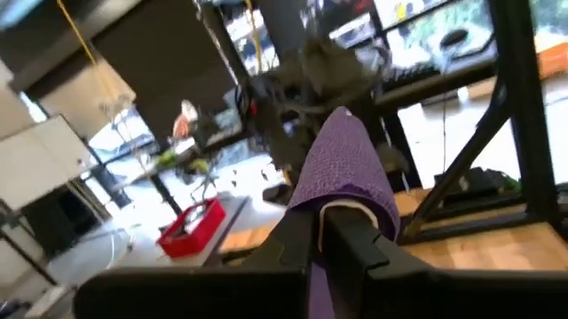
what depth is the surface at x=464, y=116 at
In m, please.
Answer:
Depth: 2.333 meters.
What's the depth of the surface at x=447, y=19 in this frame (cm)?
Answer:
The depth is 263.7 centimeters.
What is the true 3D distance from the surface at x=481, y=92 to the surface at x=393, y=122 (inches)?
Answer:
approx 74.8 inches
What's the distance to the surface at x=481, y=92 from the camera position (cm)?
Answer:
Roughly 247.6 centimeters from the viewpoint.
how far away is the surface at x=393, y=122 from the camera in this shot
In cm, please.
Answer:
113.9 centimeters, roughly.
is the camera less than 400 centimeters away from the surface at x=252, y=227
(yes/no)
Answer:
Yes.
